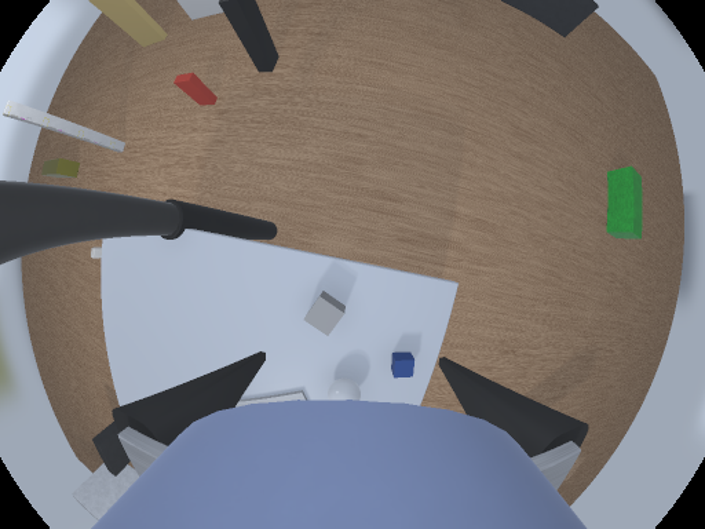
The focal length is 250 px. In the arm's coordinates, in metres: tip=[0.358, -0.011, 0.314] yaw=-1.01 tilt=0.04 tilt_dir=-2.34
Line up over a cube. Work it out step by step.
Cube: at (325, 313)
Spot straight below the gripper: (353, 278)
Gap right in the image ≈ -0.045 m
Gap up in the image ≈ -0.054 m
Image right, in the arm's axes = (cos(yaw), sin(yaw)) = (cos(-1.01), sin(-1.01)) = (0.532, -0.847)
Image up, in the arm's axes = (-sin(yaw), cos(yaw)) = (0.847, 0.532)
Move = gap right × image right + gap up × image up = -0.045 × (0.532, -0.847) + (-0.054) × (0.847, 0.532) = (-0.070, 0.009) m
New position = tip + move = (0.358, -0.011) + (-0.070, 0.009) = (0.288, -0.002) m
Length of the move = √((-0.070)² + 0.009²) = 0.071 m
Lined up before the move (within 0.02 m)? 0.071 ≥ 0.02, so no
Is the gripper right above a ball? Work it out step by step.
Ball: at (344, 390)
Spot straight below the gripper: (353, 278)
Gap right in the image ≈ -0.009 m
Gap up in the image ≈ -0.207 m
Image right, in the arm's axes = (cos(yaw), sin(yaw)) = (cos(-1.01), sin(-1.01)) = (0.532, -0.847)
Image up, in the arm's axes = (-sin(yaw), cos(yaw)) = (0.847, 0.532)
Move = gap right × image right + gap up × image up = -0.009 × (0.532, -0.847) + (-0.207) × (0.847, 0.532) = (-0.180, -0.103) m
New position = tip + move = (0.358, -0.011) + (-0.180, -0.103) = (0.178, -0.114) m
Length of the move = √((-0.180)² + (-0.103)²) = 0.207 m
Lined up (within 0.02 m)? 0.207 ≥ 0.02, so no
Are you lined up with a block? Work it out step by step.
Block: at (402, 364)
Spot straight below the gripper: (353, 278)
Gap right in the image ≈ 0.099 m
Gap up in the image ≈ -0.158 m
Image right, in the arm's axes = (cos(yaw), sin(yaw)) = (cos(-1.01), sin(-1.01)) = (0.532, -0.847)
Image up, in the arm's axes = (-sin(yaw), cos(yaw)) = (0.847, 0.532)
Move = gap right × image right + gap up × image up = 0.099 × (0.532, -0.847) + (-0.158) × (0.847, 0.532) = (-0.081, -0.168) m
New position = tip + move = (0.358, -0.011) + (-0.081, -0.168) = (0.277, -0.179) m
Length of the move = √((-0.081)² + (-0.168)²) = 0.187 m
Lined up (within 0.02 m)? 0.187 ≥ 0.02, so no
